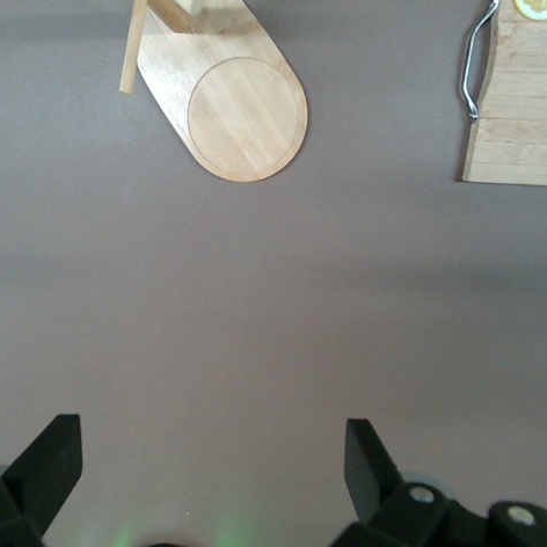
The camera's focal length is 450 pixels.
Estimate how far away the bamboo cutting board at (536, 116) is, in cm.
43.6
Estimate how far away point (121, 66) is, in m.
0.484
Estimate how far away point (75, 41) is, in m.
0.479
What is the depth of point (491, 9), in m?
0.435
